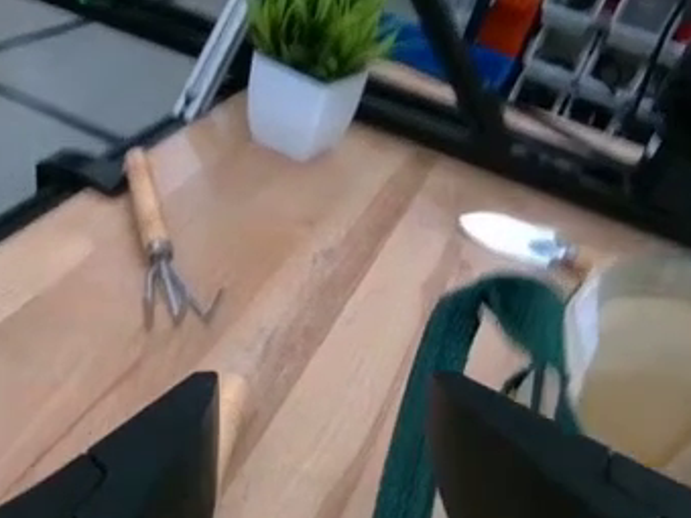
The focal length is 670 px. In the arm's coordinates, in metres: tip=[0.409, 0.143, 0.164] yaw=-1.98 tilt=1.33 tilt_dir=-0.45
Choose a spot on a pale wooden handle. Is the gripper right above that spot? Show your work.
Pale wooden handle: at (234, 389)
Going straight down, the gripper lands: below the image
Gap right in the image ≈ 0.001 m
Gap up in the image ≈ 0.142 m
Image right, in the arm's axes = (cos(yaw), sin(yaw)) = (cos(-1.98), sin(-1.98)) = (-0.398, -0.917)
Image up, in the arm's axes = (-sin(yaw), cos(yaw)) = (0.917, -0.398)
Move = gap right · image right + gap up · image up = 0.001 · (-0.398, -0.917) + 0.142 · (0.917, -0.398) = (0.130, -0.057) m
Target = tip + move = (0.409, 0.143) + (0.130, -0.057) = (0.539, 0.086) m
Distance to move = √(0.130² + (-0.057)²) = 0.142 m
Lined up (within 0.02 m)? 0.142 ≥ 0.02, so no
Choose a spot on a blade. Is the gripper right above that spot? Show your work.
Blade: at (513, 238)
Going straight down, the gripper lands: below the image
Gap right in the image ≈ 0.193 m
Gap up in the image ≈ 0.328 m
Image right, in the arm's axes = (cos(yaw), sin(yaw)) = (cos(-1.98), sin(-1.98)) = (-0.398, -0.917)
Image up, in the arm's axes = (-sin(yaw), cos(yaw)) = (0.917, -0.398)
Move = gap right · image right + gap up · image up = 0.193 · (-0.398, -0.917) + 0.328 · (0.917, -0.398) = (0.224, -0.308) m
Target = tip + move = (0.409, 0.143) + (0.224, -0.308) = (0.633, -0.165) m
Distance to move = √(0.224² + (-0.308)²) = 0.381 m
Lined up (within 0.02 m)? 0.381 ≥ 0.02, so no
